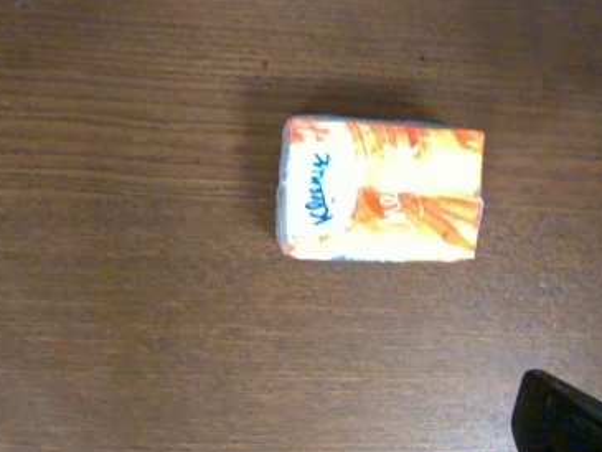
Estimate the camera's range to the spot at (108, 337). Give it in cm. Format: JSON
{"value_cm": 21.7}

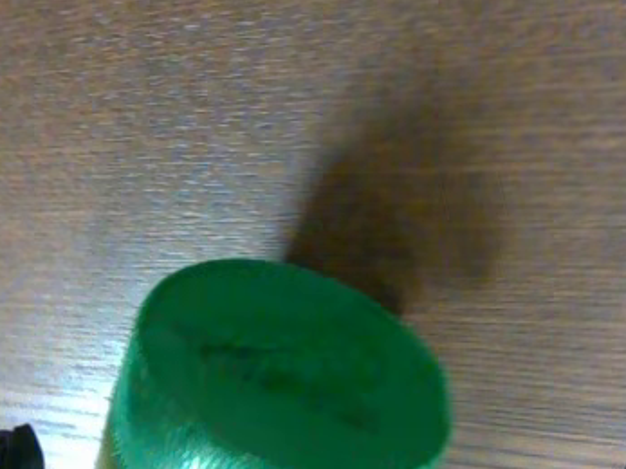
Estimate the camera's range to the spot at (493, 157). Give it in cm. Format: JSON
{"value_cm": 12.4}

